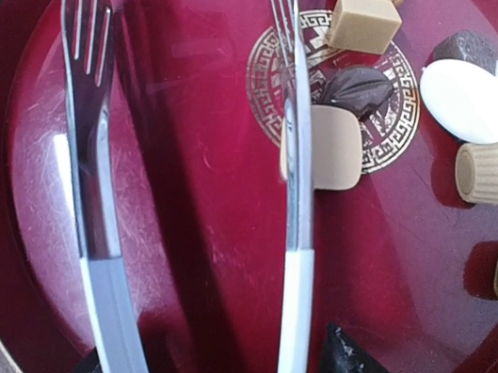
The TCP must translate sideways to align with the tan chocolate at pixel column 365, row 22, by 5.0 cm right.
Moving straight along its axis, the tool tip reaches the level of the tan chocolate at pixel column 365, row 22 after 4.9 cm.
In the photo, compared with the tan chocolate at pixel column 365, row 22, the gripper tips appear lower.
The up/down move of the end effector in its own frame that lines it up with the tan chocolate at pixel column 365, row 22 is 9.8 cm up.
